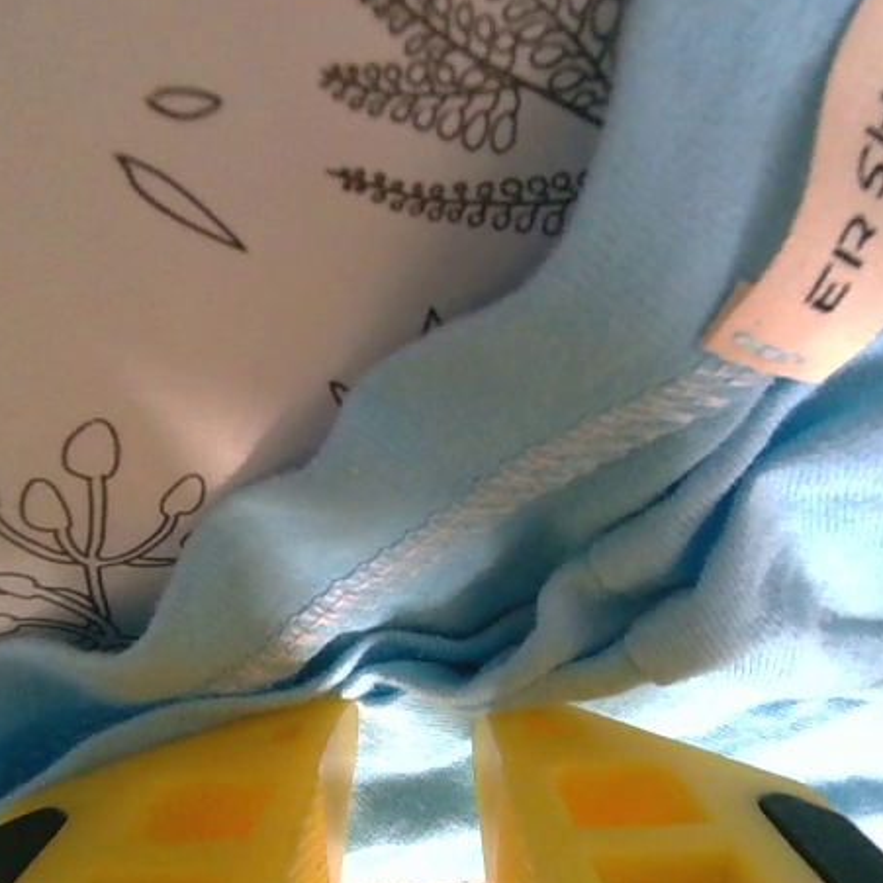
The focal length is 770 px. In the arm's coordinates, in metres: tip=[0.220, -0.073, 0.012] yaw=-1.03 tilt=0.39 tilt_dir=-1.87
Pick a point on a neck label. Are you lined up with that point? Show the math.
Neck label: at (870, 185)
Going straight down, the gripper lands at: (411, 718)
Gap right in the image ~ 0.031 m
Gap up in the image ~ 0.067 m
Image right, in the arm's axes = (cos(yaw), sin(yaw)) = (cos(-1.03), sin(-1.03)) = (0.515, -0.857)
Image up, in the arm's axes = (-sin(yaw), cos(yaw)) = (0.857, 0.515)
Move = gap right * image right + gap up * image up = 0.031 * (0.515, -0.857) + 0.067 * (0.857, 0.515) = (0.073, 0.008) m
Goal = tip + move = (0.220, -0.073) + (0.073, 0.008) = (0.293, -0.065) m
Length of the move = sqrt(0.073**2 + 0.008**2) = 0.073 m
Lined up (within 0.02 m)? 0.073 >= 0.02, so no
